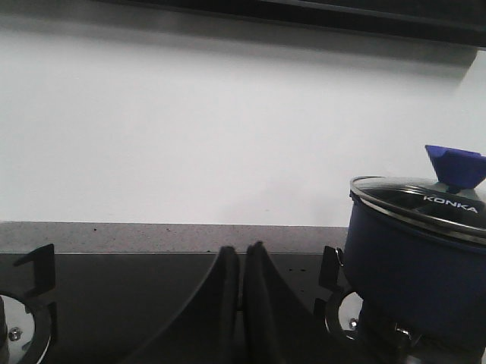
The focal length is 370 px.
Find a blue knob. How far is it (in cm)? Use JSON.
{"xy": [459, 168], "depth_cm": 30.1}
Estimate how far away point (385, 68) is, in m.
0.567
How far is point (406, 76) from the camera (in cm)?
57.7
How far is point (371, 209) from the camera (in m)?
0.304
